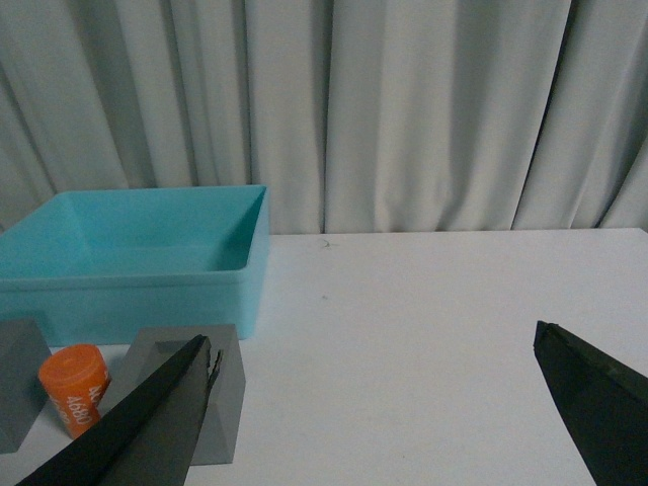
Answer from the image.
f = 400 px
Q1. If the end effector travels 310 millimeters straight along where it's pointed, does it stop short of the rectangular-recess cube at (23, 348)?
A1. no

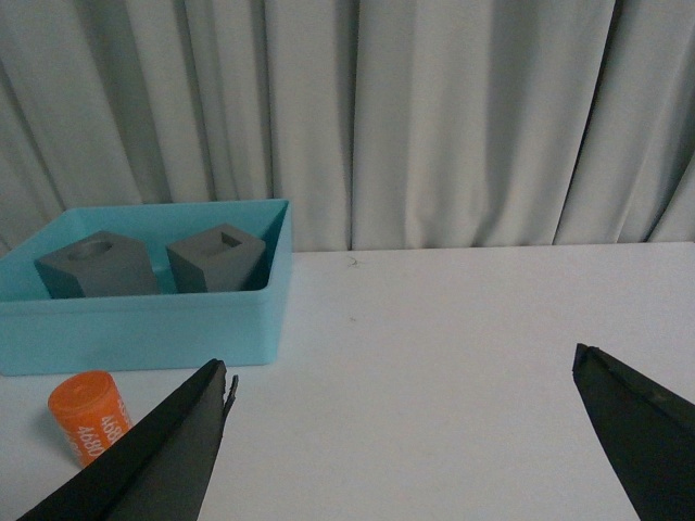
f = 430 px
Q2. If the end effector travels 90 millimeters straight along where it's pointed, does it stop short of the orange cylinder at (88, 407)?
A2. yes

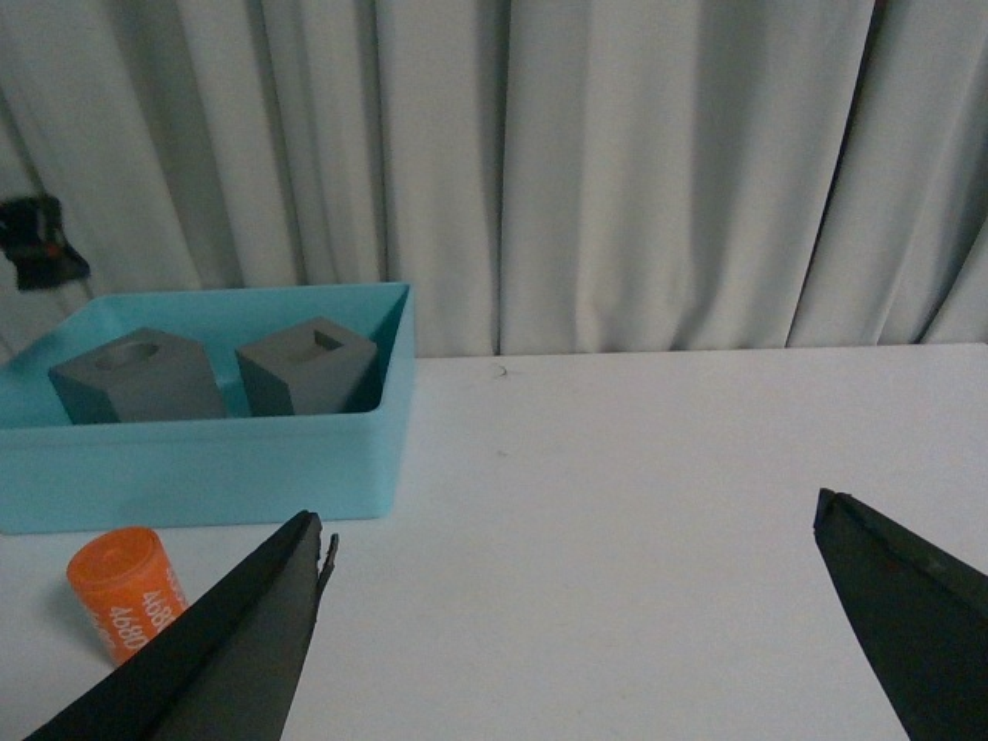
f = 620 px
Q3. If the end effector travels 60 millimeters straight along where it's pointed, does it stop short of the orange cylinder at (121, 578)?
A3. yes

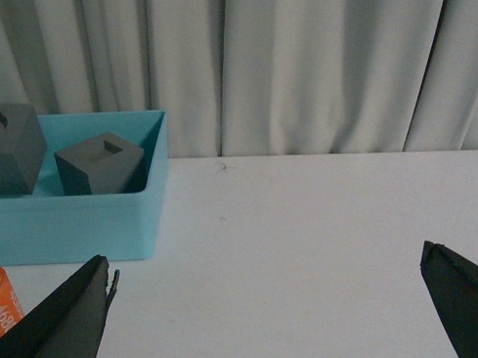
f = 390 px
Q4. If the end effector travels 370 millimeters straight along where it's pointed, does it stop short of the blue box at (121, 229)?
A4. no

